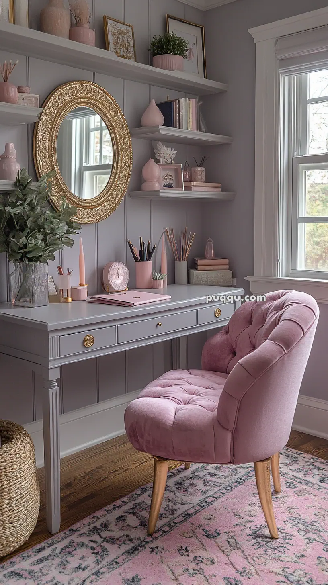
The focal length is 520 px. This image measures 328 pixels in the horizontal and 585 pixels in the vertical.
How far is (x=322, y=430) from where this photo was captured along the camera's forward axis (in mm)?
2924

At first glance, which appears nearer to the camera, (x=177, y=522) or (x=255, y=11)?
(x=177, y=522)

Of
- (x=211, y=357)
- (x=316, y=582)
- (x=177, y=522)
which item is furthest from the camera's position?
(x=211, y=357)

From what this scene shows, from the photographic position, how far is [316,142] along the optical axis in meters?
2.90

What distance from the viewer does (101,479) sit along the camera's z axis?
2.46 metres

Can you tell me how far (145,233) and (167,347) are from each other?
2.42 feet

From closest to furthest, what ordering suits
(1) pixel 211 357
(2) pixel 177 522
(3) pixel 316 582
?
1. (3) pixel 316 582
2. (2) pixel 177 522
3. (1) pixel 211 357

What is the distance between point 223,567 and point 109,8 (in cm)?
264

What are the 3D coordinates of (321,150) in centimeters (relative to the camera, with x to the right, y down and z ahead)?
(87, -78, 288)

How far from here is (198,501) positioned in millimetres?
2246

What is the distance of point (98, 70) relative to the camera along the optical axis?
268cm

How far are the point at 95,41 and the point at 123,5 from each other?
0.40 metres

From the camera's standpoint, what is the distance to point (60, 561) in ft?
6.08

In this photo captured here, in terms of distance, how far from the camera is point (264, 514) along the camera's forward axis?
1966 mm

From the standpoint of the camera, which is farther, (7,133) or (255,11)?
(255,11)

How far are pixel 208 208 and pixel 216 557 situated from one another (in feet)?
6.93

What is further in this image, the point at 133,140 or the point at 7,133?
the point at 133,140

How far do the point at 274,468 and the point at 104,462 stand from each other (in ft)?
2.84

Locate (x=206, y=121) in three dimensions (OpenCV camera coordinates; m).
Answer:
(0.27, -1.09, 3.34)

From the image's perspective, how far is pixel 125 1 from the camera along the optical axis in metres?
2.80

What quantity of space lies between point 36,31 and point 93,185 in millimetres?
762

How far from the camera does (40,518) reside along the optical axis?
2137 millimetres

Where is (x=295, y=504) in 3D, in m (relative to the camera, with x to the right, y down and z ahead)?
(0.56, 0.90, 2.22)
